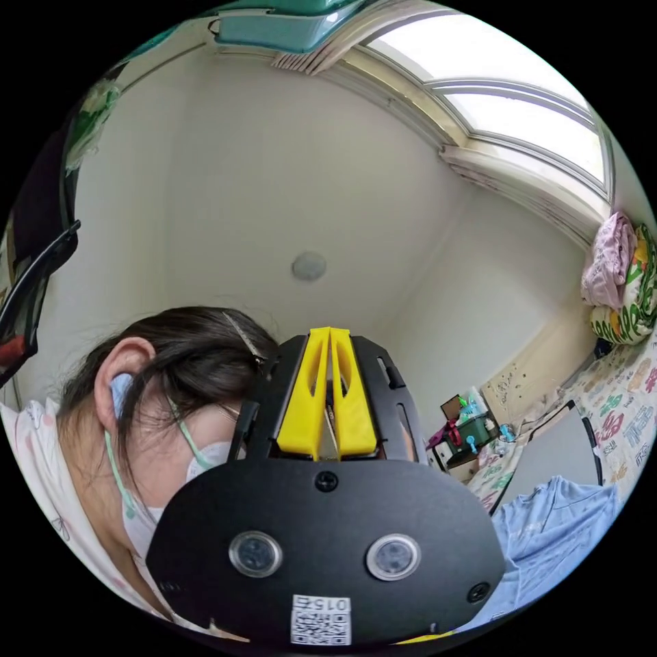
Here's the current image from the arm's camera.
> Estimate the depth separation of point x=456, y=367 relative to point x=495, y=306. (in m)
0.5 meters
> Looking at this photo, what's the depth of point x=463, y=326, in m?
2.7 meters
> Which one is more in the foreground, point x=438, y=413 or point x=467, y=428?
point x=467, y=428
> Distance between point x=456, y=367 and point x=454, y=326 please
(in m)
0.7 meters
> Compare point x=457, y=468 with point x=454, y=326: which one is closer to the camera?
point x=457, y=468
